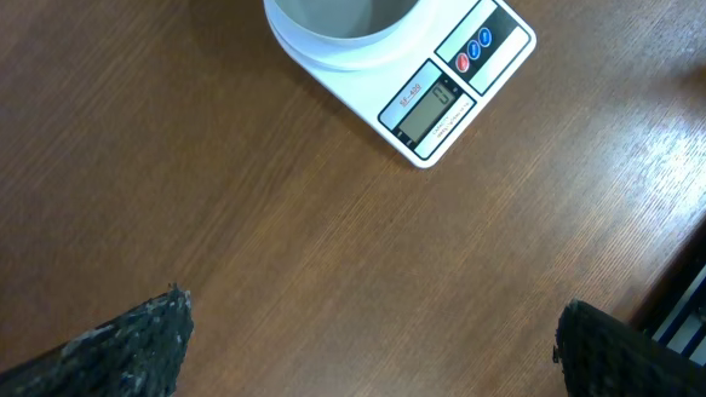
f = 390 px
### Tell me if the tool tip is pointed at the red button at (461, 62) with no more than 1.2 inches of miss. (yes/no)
No

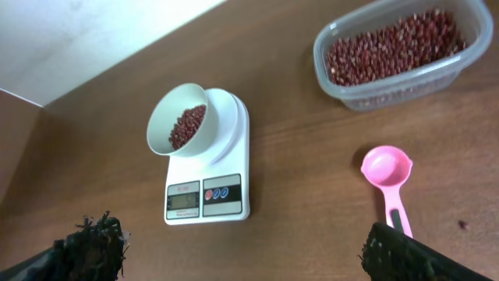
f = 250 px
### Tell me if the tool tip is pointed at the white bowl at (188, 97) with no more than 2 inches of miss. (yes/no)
No

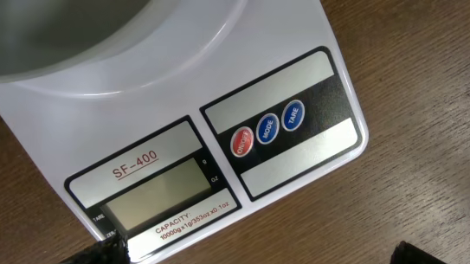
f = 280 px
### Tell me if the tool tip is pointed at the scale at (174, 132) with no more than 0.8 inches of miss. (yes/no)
No

